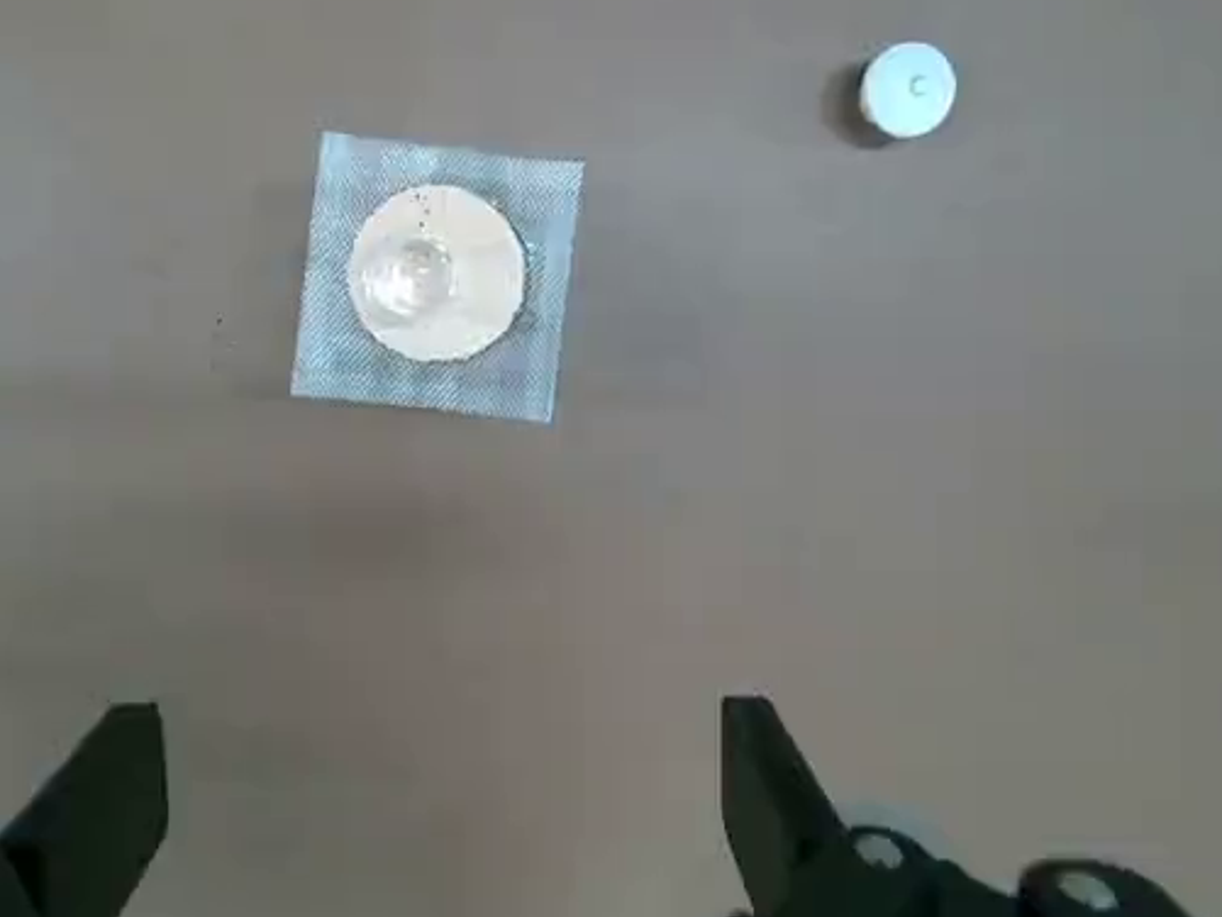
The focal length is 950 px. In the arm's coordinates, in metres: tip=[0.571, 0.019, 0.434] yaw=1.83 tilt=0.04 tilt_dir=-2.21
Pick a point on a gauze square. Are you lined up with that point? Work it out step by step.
Gauze square: pixel (508, 381)
Going straight down, the gripper lands at: (509, 404)
Error right in the image ≈ 0.003 m
Error up in the image ≈ 0.025 m
Image right, in the arm's axes = (cos(yaw), sin(yaw)) = (cos(1.83), sin(1.83)) = (-0.256, 0.967)
Image up, in the arm's axes = (-sin(yaw), cos(yaw)) = (-0.967, -0.256)
Move = error right × image right + error up × image up = 0.003 × (-0.256, 0.967) + 0.025 × (-0.967, -0.256) = (-0.025, -0.003) m
Target = tip + move = (0.571, 0.019) + (-0.025, -0.003) = (0.546, 0.016) m
Distance to move = √((-0.025)² + (-0.003)²) = 0.025 m
Lined up (within 0.02 m)? 0.025 ≥ 0.02, so no
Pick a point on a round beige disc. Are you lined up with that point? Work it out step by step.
Round beige disc: pixel (437, 267)
Going straight down, the gripper lands at: (509, 404)
Error right in the image ≈ -0.029 m
Error up in the image ≈ 0.080 m
Image right, in the arm's axes = (cos(yaw), sin(yaw)) = (cos(1.83), sin(1.83)) = (-0.256, 0.967)
Image up, in the arm's axes = (-sin(yaw), cos(yaw)) = (-0.967, -0.256)
Move = error right × image right + error up × image up = -0.029 × (-0.256, 0.967) + 0.080 × (-0.967, -0.256) = (-0.070, -0.049) m
Target = tip + move = (0.571, 0.019) + (-0.070, -0.049) = (0.501, -0.030) m
Distance to move = √((-0.070)² + (-0.049)²) = 0.085 m
Lined up (within 0.02 m)? 0.085 ≥ 0.02, so no
